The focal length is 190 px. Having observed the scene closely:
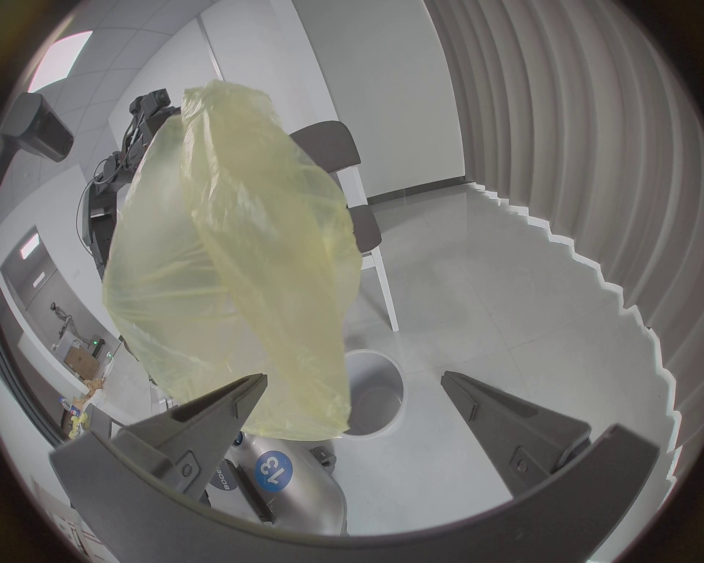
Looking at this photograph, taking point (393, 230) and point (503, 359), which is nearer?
point (503, 359)

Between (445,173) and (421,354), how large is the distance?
6.259 ft

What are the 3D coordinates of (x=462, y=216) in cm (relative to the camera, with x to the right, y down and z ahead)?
(85.0, -50.8, 129.4)

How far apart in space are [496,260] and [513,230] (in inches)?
15.05

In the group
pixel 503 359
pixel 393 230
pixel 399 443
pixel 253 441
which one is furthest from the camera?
pixel 393 230

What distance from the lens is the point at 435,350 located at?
0.659 metres

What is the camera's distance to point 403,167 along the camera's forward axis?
1711mm

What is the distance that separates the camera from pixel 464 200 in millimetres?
1475

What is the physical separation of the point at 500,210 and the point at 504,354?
121.4 centimetres

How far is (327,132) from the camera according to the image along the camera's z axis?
24.01 inches

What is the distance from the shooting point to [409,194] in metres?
1.890

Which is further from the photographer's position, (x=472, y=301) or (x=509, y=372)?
(x=472, y=301)

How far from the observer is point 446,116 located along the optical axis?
1.337 meters

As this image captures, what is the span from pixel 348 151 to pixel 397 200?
1.407 m

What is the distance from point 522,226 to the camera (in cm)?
98.7

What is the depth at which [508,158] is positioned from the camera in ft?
3.309

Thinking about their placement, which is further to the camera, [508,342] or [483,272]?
[483,272]

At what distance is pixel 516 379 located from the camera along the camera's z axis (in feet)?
1.530

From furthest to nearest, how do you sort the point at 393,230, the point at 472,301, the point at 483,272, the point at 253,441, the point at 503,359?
the point at 393,230
the point at 483,272
the point at 472,301
the point at 503,359
the point at 253,441

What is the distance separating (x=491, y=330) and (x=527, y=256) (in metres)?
0.562

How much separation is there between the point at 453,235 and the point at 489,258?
324mm

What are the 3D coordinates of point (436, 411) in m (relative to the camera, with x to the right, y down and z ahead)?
(0.269, 0.408, 0.504)

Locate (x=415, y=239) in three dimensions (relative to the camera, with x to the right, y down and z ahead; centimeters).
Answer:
(43.7, -29.4, 124.5)
